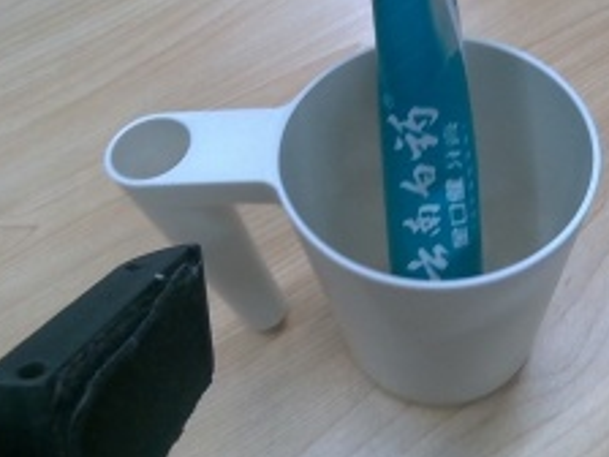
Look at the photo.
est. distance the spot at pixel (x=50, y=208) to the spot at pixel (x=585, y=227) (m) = 0.23
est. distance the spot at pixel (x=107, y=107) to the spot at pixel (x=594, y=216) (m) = 0.23
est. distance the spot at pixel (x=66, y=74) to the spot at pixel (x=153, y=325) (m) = 0.28
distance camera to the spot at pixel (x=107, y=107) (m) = 0.31
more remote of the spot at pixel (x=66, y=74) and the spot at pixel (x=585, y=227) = spot at pixel (x=66, y=74)
